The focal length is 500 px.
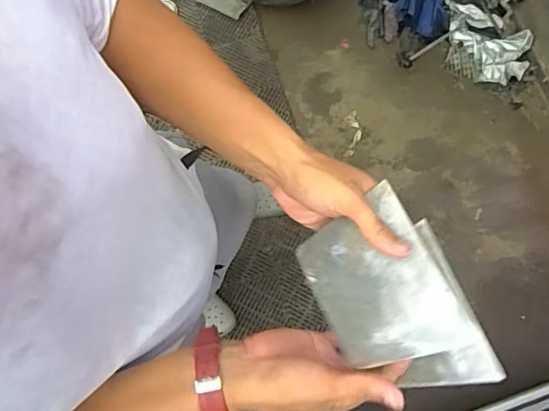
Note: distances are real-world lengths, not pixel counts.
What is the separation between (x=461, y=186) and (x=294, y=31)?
79.7 cm

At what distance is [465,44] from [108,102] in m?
1.655

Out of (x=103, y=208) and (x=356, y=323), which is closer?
(x=103, y=208)

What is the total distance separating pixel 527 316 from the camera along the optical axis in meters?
1.566

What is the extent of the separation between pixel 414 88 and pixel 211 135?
1.414 metres

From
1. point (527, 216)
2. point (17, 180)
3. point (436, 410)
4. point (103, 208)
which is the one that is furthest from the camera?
point (527, 216)

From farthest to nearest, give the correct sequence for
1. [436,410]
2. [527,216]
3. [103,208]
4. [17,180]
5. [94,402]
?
[527,216]
[436,410]
[94,402]
[103,208]
[17,180]

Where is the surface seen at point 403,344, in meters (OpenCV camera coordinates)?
(0.106, 0.114, 0.407)

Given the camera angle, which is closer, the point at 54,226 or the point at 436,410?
the point at 54,226

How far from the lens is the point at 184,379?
423 mm

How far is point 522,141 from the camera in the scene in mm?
1680

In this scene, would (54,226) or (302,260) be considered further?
(302,260)

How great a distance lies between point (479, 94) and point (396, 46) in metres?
0.330

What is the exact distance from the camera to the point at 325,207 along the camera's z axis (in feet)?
1.336

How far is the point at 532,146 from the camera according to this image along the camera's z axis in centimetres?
167.3

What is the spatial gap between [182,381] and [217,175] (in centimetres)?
62.3

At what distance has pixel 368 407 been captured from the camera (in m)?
1.501

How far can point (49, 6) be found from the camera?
0.958ft

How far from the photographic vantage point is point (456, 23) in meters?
1.712

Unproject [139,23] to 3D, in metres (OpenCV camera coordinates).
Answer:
(-0.117, -0.158, 0.432)

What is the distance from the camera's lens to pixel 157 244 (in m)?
0.427

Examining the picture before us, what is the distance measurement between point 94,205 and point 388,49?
161.7 cm

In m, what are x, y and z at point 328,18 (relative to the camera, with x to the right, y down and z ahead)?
(0.194, -0.669, 1.778)
